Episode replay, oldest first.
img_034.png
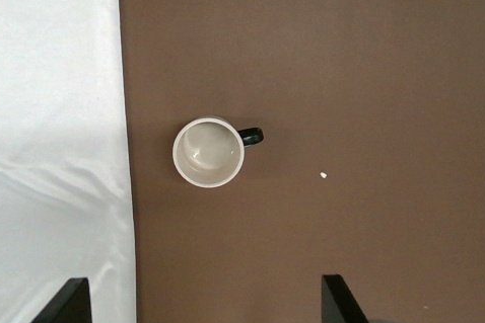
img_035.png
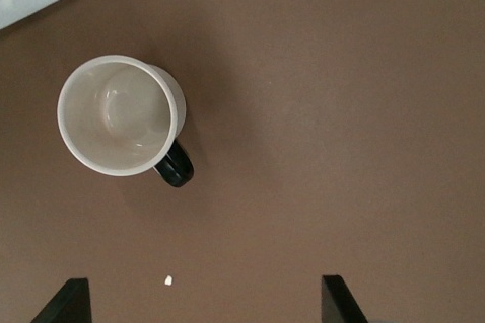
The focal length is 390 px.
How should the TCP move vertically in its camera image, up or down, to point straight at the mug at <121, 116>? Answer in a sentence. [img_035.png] In the wrist camera frame, the gripper points at the mug at <121, 116> by going up.
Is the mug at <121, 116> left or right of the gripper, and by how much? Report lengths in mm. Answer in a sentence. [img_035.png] The lateral move that lines the hand up with the mug at <121, 116> is 97 millimetres to the left.
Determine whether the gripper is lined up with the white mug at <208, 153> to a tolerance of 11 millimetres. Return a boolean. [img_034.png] False
